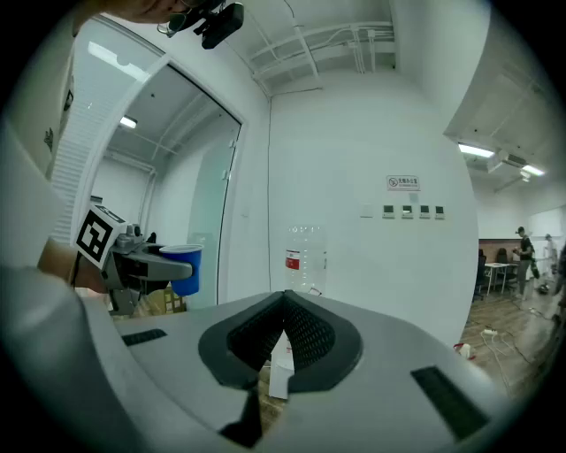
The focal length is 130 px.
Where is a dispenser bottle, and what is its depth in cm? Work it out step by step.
Pixel: (305, 257)
Edges: (286, 259), (325, 259)
Size in the image = 325 - 286 = 39 px
True size ≈ 22.7 cm
Depth = focal length * true size / size in the image = 130 * 22.7 / 39 = 75.7 cm
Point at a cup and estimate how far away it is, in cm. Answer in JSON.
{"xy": [186, 286], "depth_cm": 17.8}
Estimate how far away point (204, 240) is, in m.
1.172
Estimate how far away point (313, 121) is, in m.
1.137
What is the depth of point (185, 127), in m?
2.009
